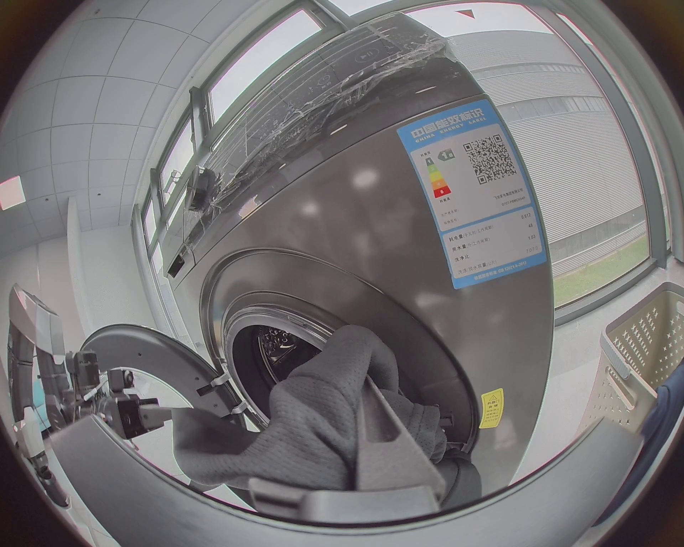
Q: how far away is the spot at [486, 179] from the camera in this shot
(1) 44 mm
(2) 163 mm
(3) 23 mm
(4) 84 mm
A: 4
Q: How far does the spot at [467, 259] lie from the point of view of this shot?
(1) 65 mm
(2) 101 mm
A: 2
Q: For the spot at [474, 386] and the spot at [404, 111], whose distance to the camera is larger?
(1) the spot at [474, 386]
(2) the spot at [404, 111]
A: 1
